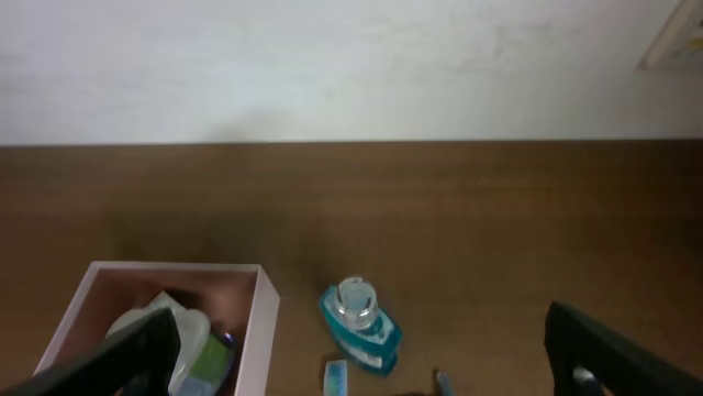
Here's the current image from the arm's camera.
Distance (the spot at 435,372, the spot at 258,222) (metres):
0.303
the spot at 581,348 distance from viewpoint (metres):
0.078
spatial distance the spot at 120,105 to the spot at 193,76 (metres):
0.155
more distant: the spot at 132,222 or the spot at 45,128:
spot at 45,128
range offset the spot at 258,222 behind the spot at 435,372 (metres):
0.133
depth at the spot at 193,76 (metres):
0.522
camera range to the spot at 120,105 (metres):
0.574
